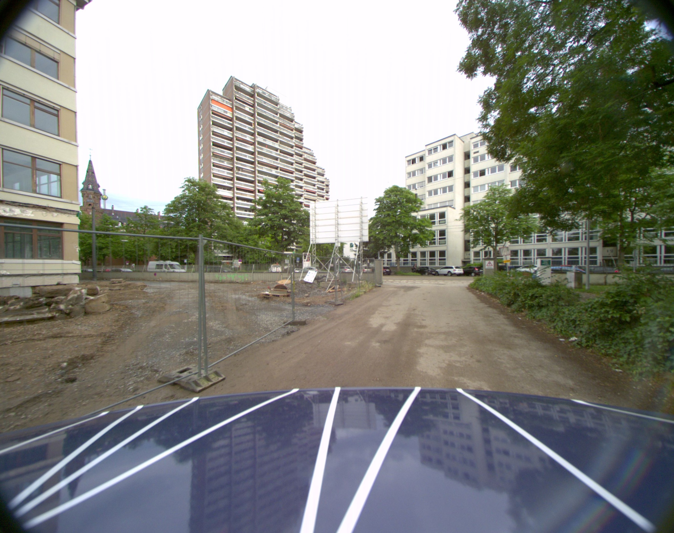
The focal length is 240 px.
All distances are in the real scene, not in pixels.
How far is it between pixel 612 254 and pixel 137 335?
56632mm

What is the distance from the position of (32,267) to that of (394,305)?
2246 centimetres

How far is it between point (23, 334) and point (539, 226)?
16053 millimetres

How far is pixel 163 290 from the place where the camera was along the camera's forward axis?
17.5m

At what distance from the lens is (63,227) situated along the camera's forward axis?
16.5 meters

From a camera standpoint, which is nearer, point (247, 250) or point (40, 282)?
point (40, 282)

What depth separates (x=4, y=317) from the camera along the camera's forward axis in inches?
256

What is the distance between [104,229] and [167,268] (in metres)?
22.9

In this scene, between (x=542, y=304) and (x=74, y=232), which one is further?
(x=74, y=232)

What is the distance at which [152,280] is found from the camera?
90.7 ft

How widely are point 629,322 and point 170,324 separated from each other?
34.2 feet

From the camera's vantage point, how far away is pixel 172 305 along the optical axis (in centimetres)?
1085

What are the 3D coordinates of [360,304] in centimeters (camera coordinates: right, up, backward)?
(96, -156, -1044)

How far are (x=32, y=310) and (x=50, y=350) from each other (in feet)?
11.6

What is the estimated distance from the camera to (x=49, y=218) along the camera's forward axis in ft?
51.6

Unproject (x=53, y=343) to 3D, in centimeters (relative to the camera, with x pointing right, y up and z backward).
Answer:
(-629, -165, -524)

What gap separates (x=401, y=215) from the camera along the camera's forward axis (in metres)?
33.9

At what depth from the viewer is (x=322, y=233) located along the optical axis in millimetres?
19712

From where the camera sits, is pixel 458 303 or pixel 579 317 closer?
pixel 579 317

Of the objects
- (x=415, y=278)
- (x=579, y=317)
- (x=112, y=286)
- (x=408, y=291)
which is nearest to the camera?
(x=579, y=317)

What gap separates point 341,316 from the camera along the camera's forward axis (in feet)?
26.5

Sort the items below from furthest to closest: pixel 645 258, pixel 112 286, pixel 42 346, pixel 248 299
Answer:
pixel 645 258 > pixel 112 286 > pixel 248 299 > pixel 42 346

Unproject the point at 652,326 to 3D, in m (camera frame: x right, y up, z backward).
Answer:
(4.01, -0.73, -3.02)
